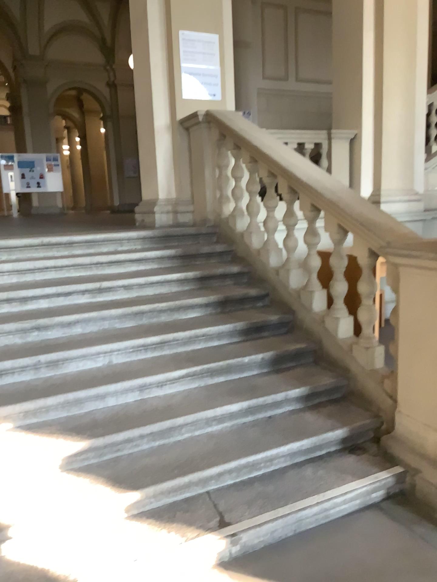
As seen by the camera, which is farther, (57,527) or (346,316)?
(346,316)

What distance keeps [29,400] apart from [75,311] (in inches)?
32.2

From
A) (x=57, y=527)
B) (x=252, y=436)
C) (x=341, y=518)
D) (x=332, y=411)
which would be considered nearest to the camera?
(x=57, y=527)

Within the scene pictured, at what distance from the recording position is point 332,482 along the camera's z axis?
2436 millimetres

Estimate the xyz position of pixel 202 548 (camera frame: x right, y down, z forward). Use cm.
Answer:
(-6, 110, 202)

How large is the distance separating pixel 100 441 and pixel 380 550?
1.40 meters

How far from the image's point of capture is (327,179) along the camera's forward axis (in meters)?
3.20

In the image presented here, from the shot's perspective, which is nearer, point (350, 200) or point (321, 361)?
point (350, 200)

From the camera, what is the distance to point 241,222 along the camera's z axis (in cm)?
424

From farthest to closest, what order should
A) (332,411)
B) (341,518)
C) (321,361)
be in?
(321,361) > (332,411) > (341,518)

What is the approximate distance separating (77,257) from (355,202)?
2158 millimetres

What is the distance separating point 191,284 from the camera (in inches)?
149

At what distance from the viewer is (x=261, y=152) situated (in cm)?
361

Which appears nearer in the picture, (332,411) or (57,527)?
(57,527)

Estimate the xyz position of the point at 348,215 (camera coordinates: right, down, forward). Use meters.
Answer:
(0.79, -0.41, 2.92)

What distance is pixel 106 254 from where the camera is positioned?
3.92 m

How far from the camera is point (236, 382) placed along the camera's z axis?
2984 mm

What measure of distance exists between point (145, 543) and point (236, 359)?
134cm

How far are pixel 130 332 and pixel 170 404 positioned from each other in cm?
67

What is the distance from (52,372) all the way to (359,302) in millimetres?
1864

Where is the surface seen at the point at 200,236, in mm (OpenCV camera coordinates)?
(-157, -441, 4441)

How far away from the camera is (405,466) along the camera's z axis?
8.34ft

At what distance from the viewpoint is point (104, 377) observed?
9.26 ft
